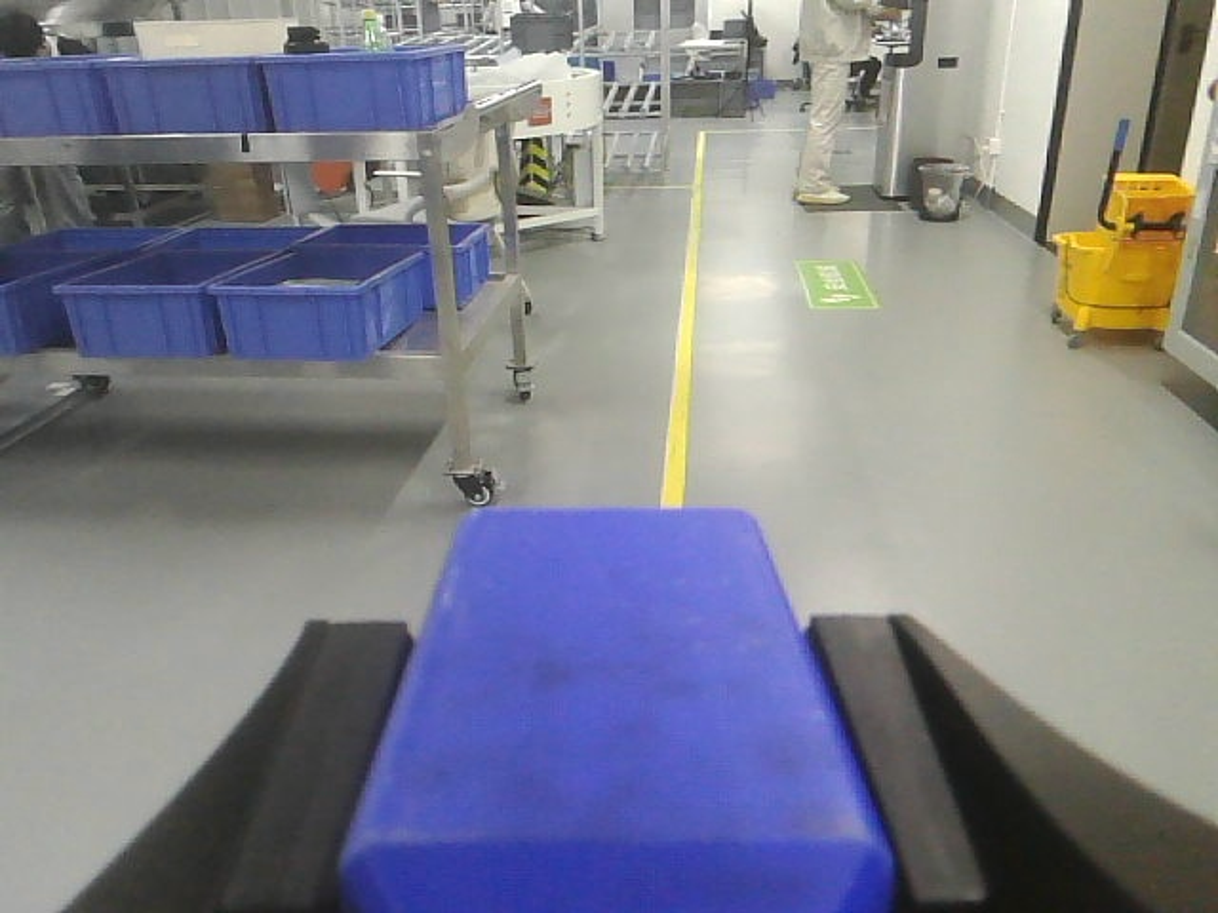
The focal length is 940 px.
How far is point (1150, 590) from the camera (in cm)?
175.8
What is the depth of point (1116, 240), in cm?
279.9
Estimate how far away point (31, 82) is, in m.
1.96
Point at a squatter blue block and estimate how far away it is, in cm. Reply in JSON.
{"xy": [615, 740], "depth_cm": 8.3}
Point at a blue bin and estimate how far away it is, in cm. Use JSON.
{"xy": [314, 303], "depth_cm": 197.6}
